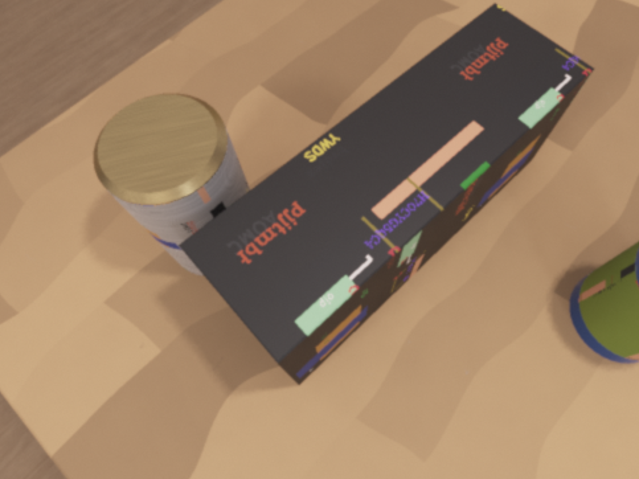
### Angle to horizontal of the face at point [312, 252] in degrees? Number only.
0

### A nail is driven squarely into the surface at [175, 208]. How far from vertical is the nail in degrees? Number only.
90

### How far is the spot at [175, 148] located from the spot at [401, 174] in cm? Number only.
11.4

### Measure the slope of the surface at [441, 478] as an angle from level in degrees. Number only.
0

